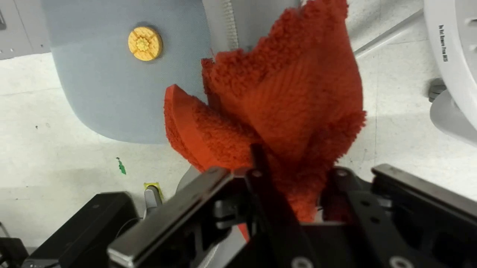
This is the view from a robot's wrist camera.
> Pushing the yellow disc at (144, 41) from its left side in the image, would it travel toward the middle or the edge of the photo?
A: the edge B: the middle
B: the middle
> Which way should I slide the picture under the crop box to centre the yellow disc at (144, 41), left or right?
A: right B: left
A: right
